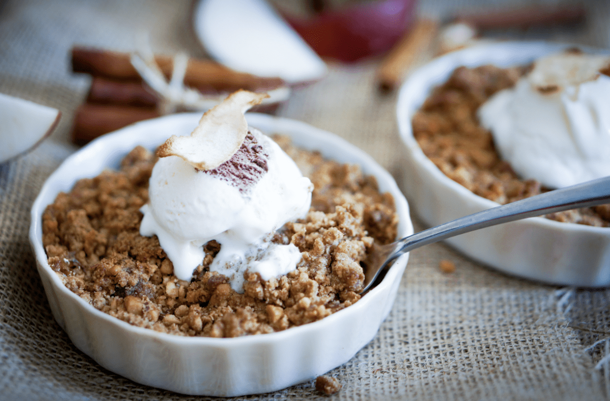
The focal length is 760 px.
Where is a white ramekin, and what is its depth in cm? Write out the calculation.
Location: (215, 354)
Edge pixels: (35, 253), (380, 320)
Apparent span = √((380 − 35)² + (320 − 253)²) = 351 px
Real span ≈ 10.1 cm
Depth = focal length × real span ÷ apparent span = 760 × 10.1 ÷ 351 = 21.9 cm
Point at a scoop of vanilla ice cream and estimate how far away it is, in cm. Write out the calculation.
Location: (227, 211)
Edge pixels: (141, 225), (310, 197)
Apparent span = √((310 − 141)² + (225 − 197)²) = 171 px
Real span ≈ 5.2 cm
Depth = focal length × real span ÷ apparent span = 760 × 5.2 ÷ 171 = 23.1 cm
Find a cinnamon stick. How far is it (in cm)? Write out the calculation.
Location: (192, 75)
Edge pixels: (72, 59), (282, 85)
Apparent span = √((282 − 72)² + (85 − 59)²) = 212 px
Real span ≈ 9.1 cm
Depth = focal length × real span ÷ apparent span = 760 × 9.1 ÷ 212 = 32.6 cm
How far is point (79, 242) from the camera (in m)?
0.24
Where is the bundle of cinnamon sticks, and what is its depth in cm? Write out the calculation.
Location: (136, 96)
Edge pixels: (77, 109), (280, 80)
Apparent span = √((280 − 77)² + (109 − 80)²) = 205 px
Real span ≈ 8.6 cm
Depth = focal length × real span ÷ apparent span = 760 × 8.6 ÷ 205 = 31.9 cm
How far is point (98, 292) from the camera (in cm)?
22.2
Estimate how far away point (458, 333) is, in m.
0.25
